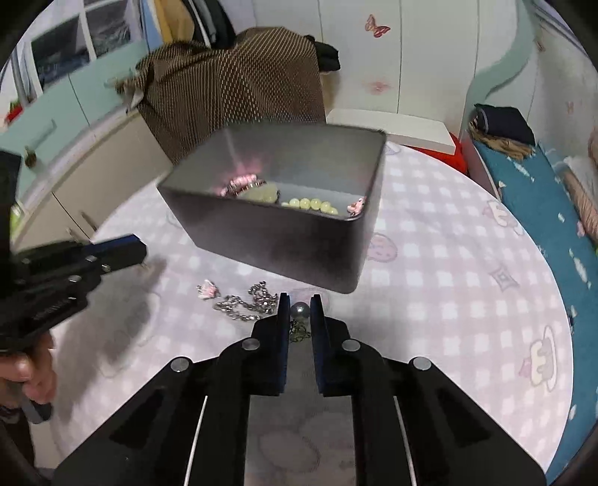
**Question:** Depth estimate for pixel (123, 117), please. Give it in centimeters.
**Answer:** 55.4 cm.

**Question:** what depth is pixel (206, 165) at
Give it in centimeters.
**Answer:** 17.9 cm.

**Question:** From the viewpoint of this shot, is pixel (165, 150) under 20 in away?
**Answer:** No.

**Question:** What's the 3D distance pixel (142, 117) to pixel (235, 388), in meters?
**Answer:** 0.935 m.

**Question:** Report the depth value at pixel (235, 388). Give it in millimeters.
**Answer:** 52 mm.

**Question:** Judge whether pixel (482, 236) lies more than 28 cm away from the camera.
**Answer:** No.

